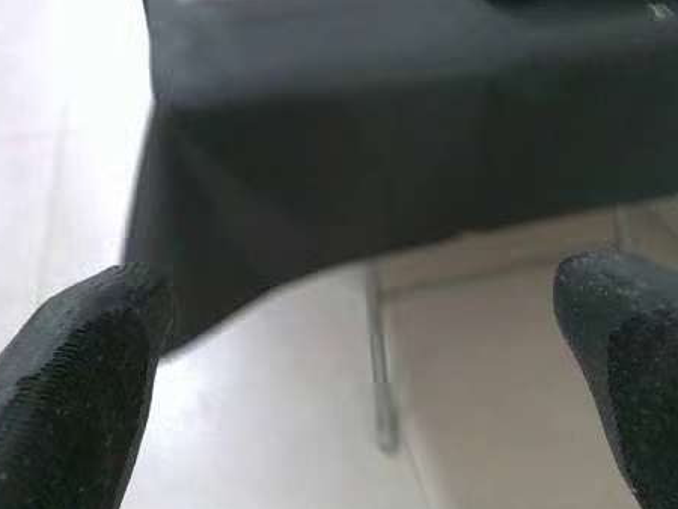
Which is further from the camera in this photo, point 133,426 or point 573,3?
point 573,3

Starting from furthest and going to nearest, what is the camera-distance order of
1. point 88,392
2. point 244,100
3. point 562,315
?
point 244,100
point 562,315
point 88,392

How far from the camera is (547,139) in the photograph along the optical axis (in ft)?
1.040

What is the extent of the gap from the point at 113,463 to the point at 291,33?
265 millimetres

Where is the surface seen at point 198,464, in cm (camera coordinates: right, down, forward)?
(-20.4, 30.2, 89.7)

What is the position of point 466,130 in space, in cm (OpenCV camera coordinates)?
(6.3, -6.2, 30.4)

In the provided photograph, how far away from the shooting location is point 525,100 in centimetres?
30.0

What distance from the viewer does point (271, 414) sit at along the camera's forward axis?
3.101ft

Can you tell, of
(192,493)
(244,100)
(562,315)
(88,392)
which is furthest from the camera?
(192,493)

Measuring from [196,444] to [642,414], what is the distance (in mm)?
910

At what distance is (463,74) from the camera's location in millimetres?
288

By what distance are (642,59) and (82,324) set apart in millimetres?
306

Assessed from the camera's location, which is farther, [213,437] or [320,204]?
[213,437]

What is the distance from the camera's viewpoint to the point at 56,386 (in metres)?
0.068

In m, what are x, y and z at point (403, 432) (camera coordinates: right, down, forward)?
(0.093, 0.262, 0.923)

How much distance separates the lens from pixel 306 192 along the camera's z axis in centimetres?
30.3

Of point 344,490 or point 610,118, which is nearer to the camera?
point 610,118

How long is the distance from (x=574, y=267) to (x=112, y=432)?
0.237 feet

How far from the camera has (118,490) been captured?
8.0 centimetres

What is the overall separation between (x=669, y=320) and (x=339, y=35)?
0.840ft

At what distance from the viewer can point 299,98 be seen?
0.909 feet

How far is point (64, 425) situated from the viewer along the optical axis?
6.7cm

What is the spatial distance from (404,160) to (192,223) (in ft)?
0.359
